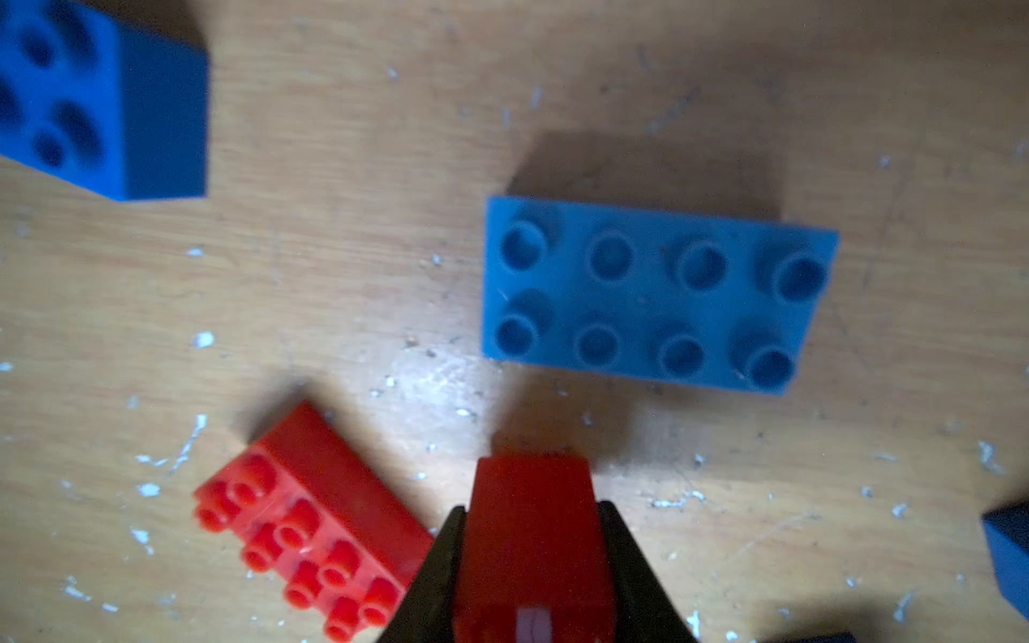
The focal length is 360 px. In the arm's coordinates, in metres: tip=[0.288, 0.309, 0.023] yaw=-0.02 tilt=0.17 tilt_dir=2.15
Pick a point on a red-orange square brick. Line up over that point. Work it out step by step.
Red-orange square brick: at (531, 534)
Going straight down, the gripper lands at: (527, 479)
Error right in the image ≈ 0.004 m
Error up in the image ≈ 0.010 m (measured in the arm's xy plane; from this camera angle, the point appears below the landing spot)
Image right, in the arm's axes = (cos(yaw), sin(yaw)) = (cos(-0.02), sin(-0.02)) = (1.000, -0.020)
Image up, in the arm's axes = (-sin(yaw), cos(yaw)) = (0.020, 1.000)
Move = error right × image right + error up × image up = 0.004 × (1.000, -0.020) + 0.010 × (0.020, 1.000) = (0.004, 0.010) m
New position = tip + move = (0.288, 0.309) + (0.004, 0.010) = (0.292, 0.319) m
Distance to move = √(0.004² + 0.010²) = 0.011 m
Lined up before moving (within 0.02 m)? 0.011 < 0.02, so yes
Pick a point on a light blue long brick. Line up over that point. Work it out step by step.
Light blue long brick: at (657, 296)
Going straight down, the gripper lands at: (527, 479)
Error right in the image ≈ 0.027 m
Error up in the image ≈ 0.061 m
Image right, in the arm's axes = (cos(yaw), sin(yaw)) = (cos(-0.02), sin(-0.02)) = (1.000, -0.020)
Image up, in the arm's axes = (-sin(yaw), cos(yaw)) = (0.020, 1.000)
Move = error right × image right + error up × image up = 0.027 × (1.000, -0.020) + 0.061 × (0.020, 1.000) = (0.028, 0.060) m
New position = tip + move = (0.288, 0.309) + (0.028, 0.060) = (0.316, 0.369) m
Distance to move = √(0.028² + 0.060²) = 0.066 m
Lined up before moving (within 0.02 m)? 0.066 ≥ 0.02, so no
